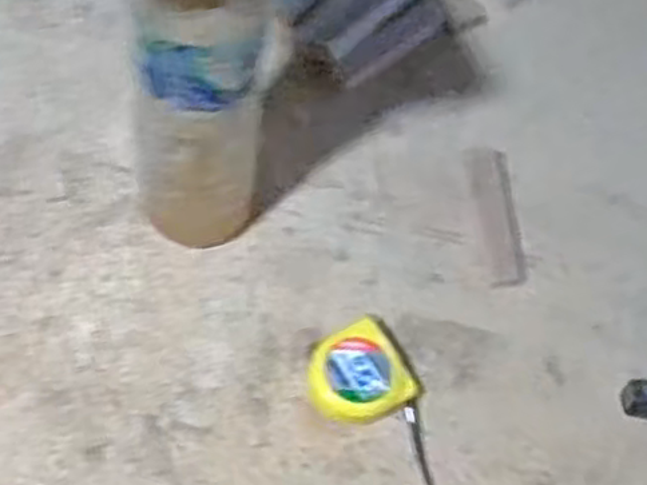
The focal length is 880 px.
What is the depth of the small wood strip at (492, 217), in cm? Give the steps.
Endpoints: (482, 148), (509, 286)
Physical size ≈ 11.0 cm
Size in the image = √((509 − 482)² + (286 − 148)²) = 141 px
Distance = focal length × physical size ÷ size in the image = 880 × 11.0 ÷ 141 = 68.7 cm
